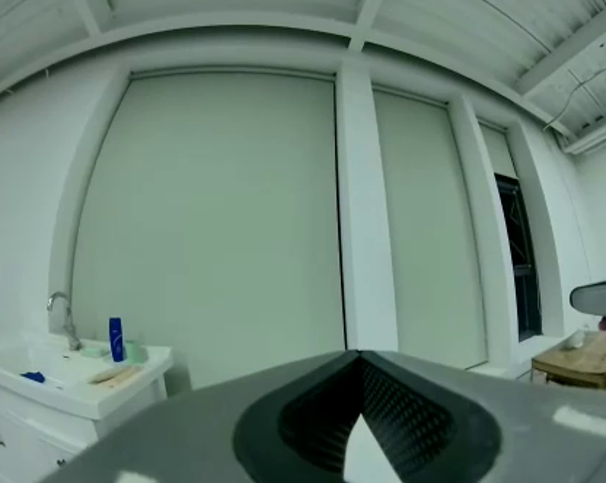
In this picture, how far from the camera is point (423, 77)? Roughly is fine.
Answer: About 123 centimetres.
Depth reading at point (491, 82)? Roughly is fine.
Answer: About 116 centimetres.
Is the separation between point (201, 341) and the camera under 200 centimetres? True or false?
Answer: True.
Compute the depth of point (329, 269) in camera coordinates. Roughly is fine.
Answer: About 109 centimetres.
what is distance between point (423, 77) and point (201, 341)
Roughly is fine.
Answer: About 215 centimetres.
Judging from the image, how far is point (185, 355) from point (491, 82)? Roughly is fine.
Answer: About 281 centimetres.
Distance from point (329, 269) to point (526, 322)? Roughly is fine.
Answer: About 183 centimetres.
Would you say point (185, 355) lies more than 200 centimetres from where the camera is? True or false?
Answer: False.
